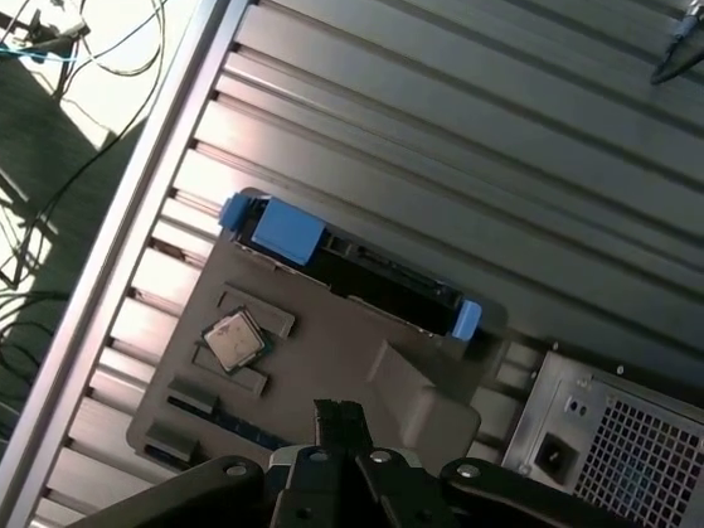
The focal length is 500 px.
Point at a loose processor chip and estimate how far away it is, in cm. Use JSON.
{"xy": [232, 339], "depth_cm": 34.9}
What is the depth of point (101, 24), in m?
1.221
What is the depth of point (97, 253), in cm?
36.9
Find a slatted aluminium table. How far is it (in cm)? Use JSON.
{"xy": [465, 73], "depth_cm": 37.8}
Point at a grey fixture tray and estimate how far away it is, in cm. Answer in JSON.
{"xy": [314, 363], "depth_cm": 36.1}
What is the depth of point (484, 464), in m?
0.112
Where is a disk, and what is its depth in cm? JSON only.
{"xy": [359, 274], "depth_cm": 21.6}
